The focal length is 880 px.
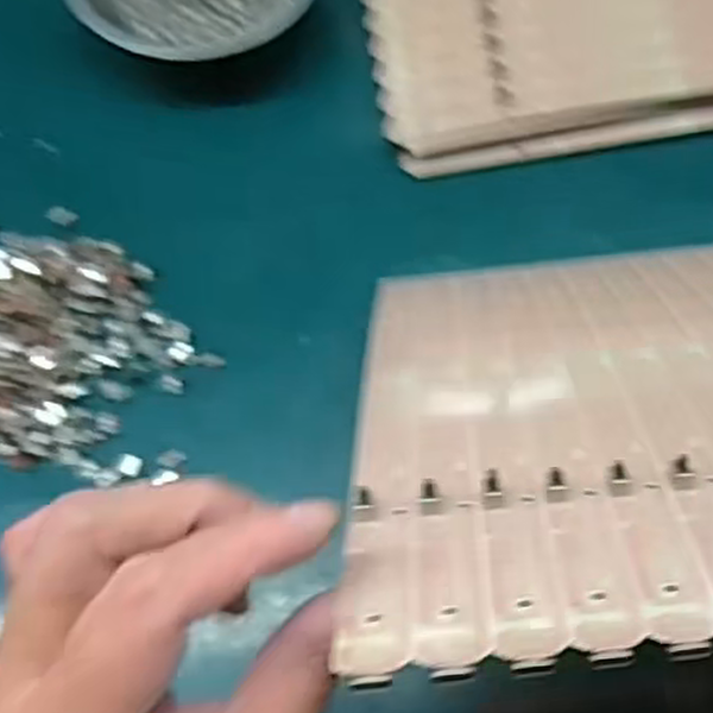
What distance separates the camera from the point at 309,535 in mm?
200

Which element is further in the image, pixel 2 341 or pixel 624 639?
pixel 2 341

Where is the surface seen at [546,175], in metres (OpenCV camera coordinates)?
(0.101, -0.094, 0.469)

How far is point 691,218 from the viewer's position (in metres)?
0.443

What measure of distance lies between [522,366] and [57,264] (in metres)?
0.260

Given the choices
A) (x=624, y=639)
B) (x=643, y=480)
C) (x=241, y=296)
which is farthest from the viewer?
(x=241, y=296)

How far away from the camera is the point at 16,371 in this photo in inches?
17.70

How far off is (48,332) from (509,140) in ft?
0.797

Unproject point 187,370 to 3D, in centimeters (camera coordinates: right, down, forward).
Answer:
(-7.6, 0.9, 44.1)

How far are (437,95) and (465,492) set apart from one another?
0.290m

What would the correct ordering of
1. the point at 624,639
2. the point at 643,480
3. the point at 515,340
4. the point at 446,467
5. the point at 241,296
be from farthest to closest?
the point at 241,296 > the point at 515,340 > the point at 446,467 > the point at 643,480 > the point at 624,639

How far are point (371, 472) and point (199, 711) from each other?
0.081m

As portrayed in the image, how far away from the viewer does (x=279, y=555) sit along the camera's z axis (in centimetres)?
19.6

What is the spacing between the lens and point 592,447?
0.823ft

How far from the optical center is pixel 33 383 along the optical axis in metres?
0.446

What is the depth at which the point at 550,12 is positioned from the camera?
483mm

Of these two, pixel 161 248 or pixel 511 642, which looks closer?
pixel 511 642

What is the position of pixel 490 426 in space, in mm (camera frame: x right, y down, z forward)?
(42, 22, 273)

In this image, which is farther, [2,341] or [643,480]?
[2,341]

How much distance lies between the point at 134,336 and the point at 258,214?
86 millimetres

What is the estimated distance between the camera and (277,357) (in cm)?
43.4

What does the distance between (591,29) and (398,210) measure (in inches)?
5.60

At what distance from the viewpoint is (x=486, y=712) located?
0.369 metres
